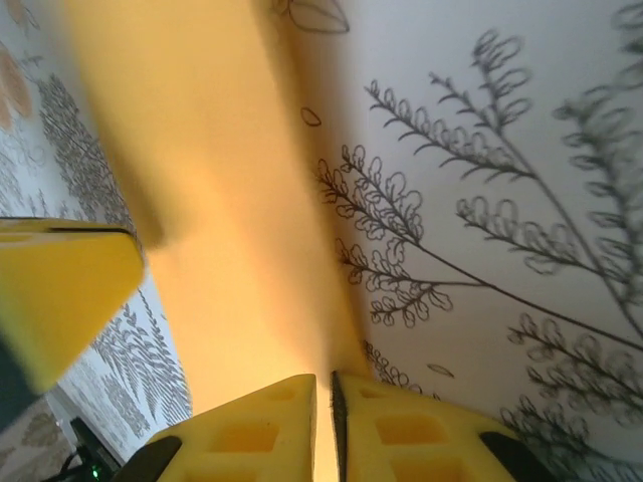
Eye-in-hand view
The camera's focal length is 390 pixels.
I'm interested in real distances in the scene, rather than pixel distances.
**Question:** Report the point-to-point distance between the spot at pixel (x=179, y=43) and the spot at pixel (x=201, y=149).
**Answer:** 22 millimeters

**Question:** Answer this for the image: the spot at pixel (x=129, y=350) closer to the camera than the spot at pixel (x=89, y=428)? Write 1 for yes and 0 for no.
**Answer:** 1

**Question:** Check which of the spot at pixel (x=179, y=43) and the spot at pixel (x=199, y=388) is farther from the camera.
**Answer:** the spot at pixel (x=199, y=388)

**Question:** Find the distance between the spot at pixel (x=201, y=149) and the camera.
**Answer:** 91 millimeters

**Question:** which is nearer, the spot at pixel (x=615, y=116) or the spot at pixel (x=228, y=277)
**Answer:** the spot at pixel (x=615, y=116)

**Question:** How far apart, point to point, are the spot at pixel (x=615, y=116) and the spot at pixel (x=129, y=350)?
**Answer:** 222 millimeters

